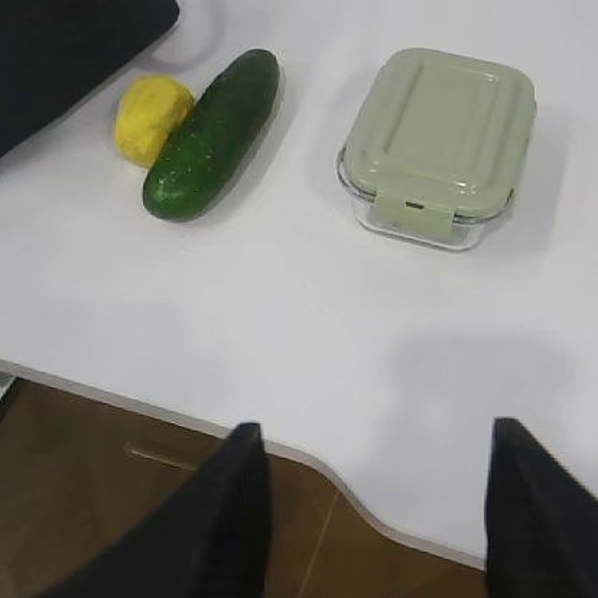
Which would take more wrapping paper to cover completely, the lemon or the lunch box located at 441,143?
=> the lunch box
Which would more easily pass through a narrow gap, the lemon or the lunch box located at 441,143?
=> the lemon
